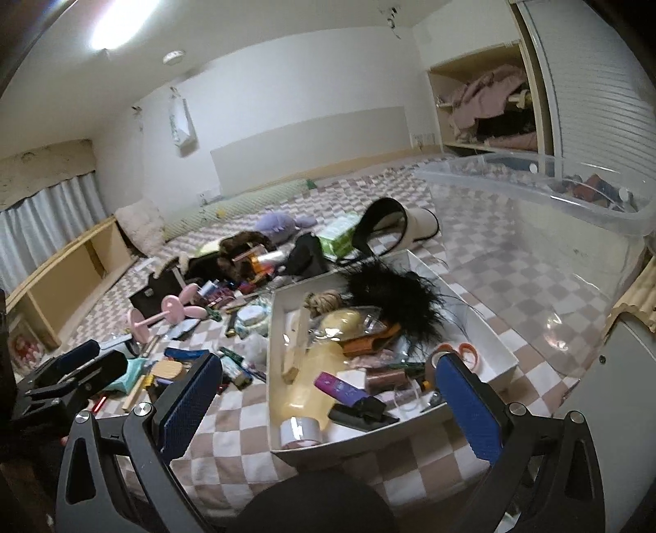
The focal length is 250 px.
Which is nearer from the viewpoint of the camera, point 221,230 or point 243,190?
point 221,230

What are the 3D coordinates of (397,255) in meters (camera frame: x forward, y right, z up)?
(0.467, 0.128, 0.051)

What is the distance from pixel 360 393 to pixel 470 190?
27.4cm

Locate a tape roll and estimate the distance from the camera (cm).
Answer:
(299, 431), 22.3 cm

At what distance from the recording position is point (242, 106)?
1.09 meters

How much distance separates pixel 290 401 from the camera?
0.877ft

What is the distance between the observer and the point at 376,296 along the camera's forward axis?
0.38 meters

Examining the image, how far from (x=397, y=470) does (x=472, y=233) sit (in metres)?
0.32

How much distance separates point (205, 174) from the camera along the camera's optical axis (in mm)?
1250

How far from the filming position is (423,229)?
0.58 metres

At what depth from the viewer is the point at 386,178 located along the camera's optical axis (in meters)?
1.13

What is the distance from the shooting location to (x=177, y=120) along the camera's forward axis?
38.32 inches

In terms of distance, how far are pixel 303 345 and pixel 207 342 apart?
241 millimetres

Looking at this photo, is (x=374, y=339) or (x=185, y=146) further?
(x=185, y=146)

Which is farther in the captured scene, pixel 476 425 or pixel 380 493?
pixel 380 493

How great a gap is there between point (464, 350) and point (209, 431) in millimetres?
358

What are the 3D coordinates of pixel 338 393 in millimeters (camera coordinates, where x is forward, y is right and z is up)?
(253, 9, -118)

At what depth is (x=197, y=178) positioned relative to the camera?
4.099 feet
